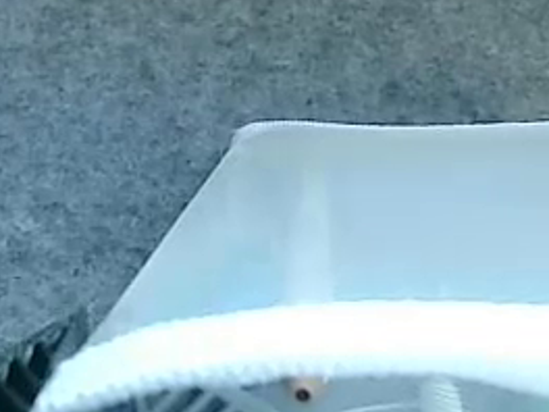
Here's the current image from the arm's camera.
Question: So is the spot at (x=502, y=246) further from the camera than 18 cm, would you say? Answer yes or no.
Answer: yes

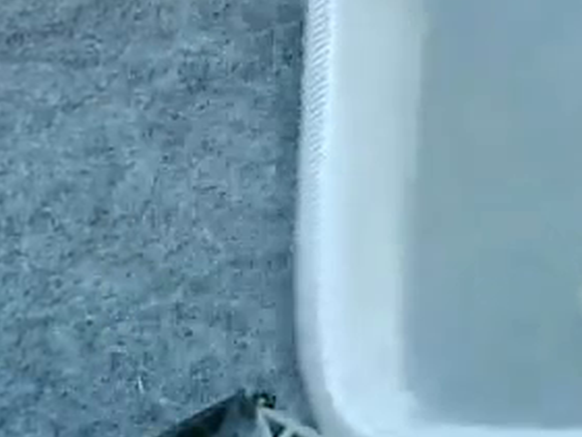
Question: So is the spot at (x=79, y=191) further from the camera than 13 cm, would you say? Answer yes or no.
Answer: yes

